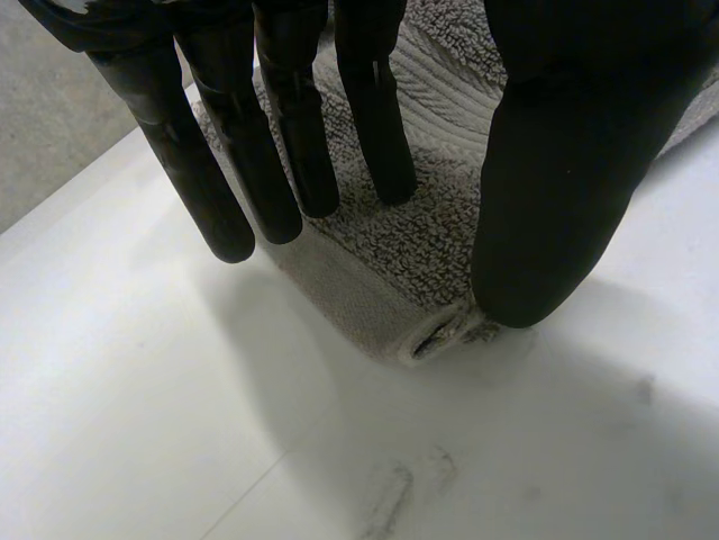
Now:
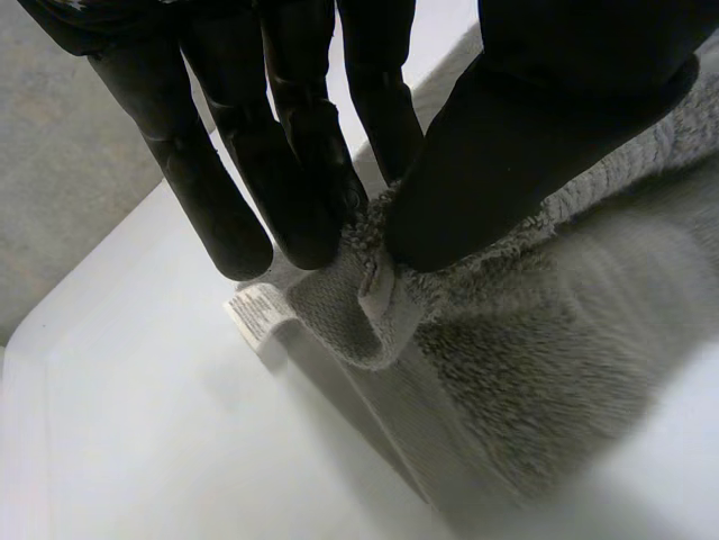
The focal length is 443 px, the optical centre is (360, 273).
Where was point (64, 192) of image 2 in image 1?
[7, 135]
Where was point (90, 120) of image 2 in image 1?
[43, 56]
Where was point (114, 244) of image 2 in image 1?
[61, 199]
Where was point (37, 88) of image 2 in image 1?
out of view
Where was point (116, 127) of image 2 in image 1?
[75, 68]
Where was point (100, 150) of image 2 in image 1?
[54, 91]
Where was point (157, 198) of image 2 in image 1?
[115, 154]
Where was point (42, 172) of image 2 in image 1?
out of view
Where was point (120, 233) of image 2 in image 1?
[70, 188]
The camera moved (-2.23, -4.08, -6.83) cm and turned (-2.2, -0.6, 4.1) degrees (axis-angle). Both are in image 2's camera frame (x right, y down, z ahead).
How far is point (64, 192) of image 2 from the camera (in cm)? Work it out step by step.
Match in image 1: (7, 135)
Lens distortion: small
With the camera's turn undone = (7, 135) rotated by (2.2, 0.6, -4.1) degrees = (1, 143)
Disparity in x = 1 - 64 = -63 px
Pixels from centre = 1 - 360 = -359 px
Depth = (focal length * move right - pixels from centre * move ahead) / disparity = (443 * (-2.23) - (-359) * (-6.83)) / (-63) = (-987.89 - 2451.97) / (-63) = -3439.86 / (-63) = 54.6 cm
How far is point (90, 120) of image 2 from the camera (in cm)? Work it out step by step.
Match in image 1: (43, 56)
Lens distortion: small
With the camera's turn undone = (43, 56) rotated by (2.2, 0.6, -4.1) degrees = (29, 60)
Disparity in x = 29 - 90 = -61 px
Pixels from centre = 29 - 360 = -331 px
Depth = (focal length * move right - pixels from centre * move ahead) / disparity = (443 * (-2.23) - (-331) * (-6.83)) / (-61) = (-987.89 - 2260.73) / (-61) = -3248.62 / (-61) = 53.3 cm
